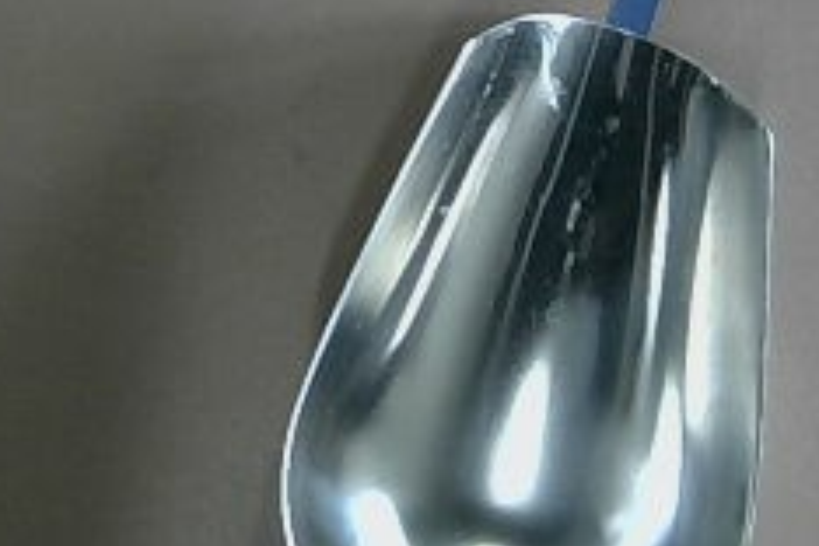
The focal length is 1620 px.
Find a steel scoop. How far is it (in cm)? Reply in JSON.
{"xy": [523, 435], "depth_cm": 35.2}
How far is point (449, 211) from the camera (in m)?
0.36
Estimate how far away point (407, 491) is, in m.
0.35
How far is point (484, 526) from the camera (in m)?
0.35
